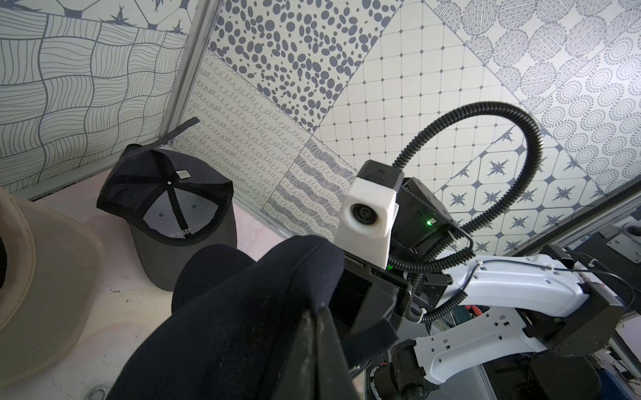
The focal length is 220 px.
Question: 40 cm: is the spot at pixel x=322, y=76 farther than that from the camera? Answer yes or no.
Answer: yes

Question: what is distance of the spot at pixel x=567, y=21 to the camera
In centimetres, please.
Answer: 41.5 cm

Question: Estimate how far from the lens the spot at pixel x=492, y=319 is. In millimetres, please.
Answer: 382 mm

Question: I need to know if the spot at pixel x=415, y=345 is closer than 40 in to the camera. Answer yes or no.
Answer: yes

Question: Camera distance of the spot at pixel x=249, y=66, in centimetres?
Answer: 55.2 cm

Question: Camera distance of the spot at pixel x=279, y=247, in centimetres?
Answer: 11.6 cm

